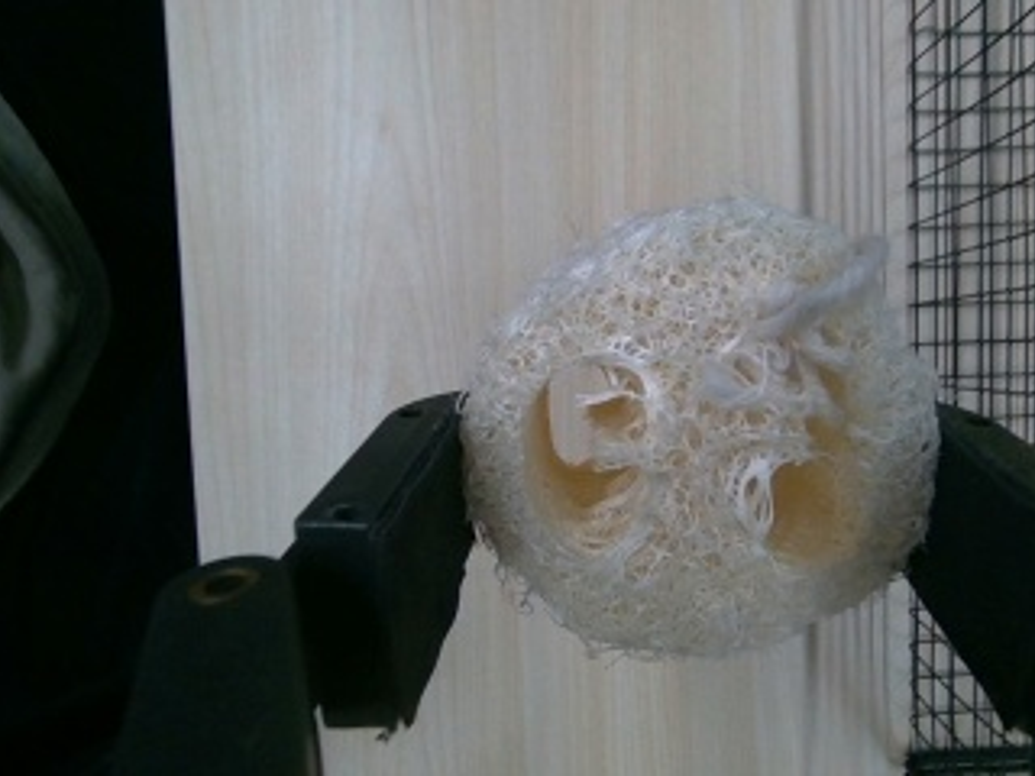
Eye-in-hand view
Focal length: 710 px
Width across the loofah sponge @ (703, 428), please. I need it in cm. Roughly 5.5 cm
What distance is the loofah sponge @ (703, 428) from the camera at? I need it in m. Roughly 0.073 m
